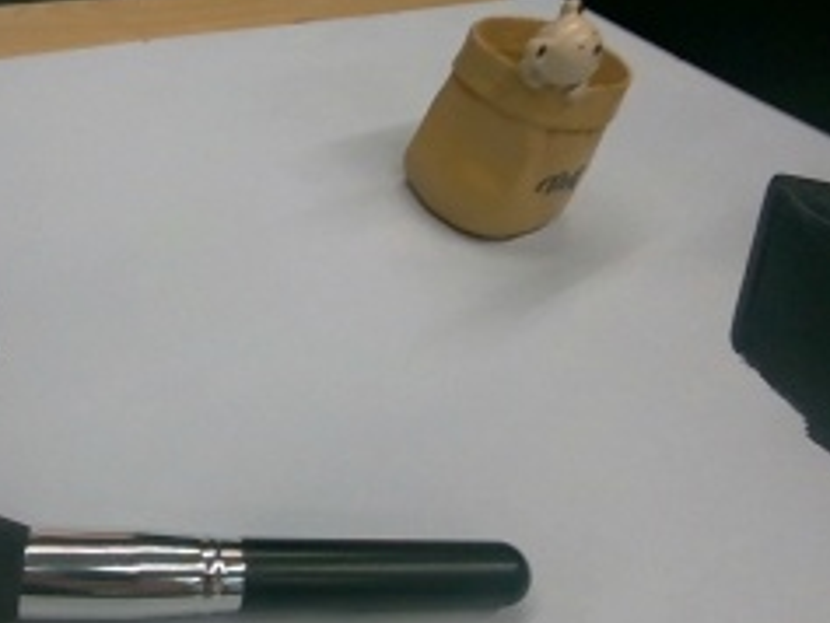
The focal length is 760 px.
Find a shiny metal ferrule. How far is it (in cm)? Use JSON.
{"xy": [99, 572], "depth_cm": 17.3}
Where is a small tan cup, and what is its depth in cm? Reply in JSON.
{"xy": [502, 152], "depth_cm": 31.8}
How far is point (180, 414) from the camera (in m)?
0.233
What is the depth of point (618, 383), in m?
0.288
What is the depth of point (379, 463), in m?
0.235
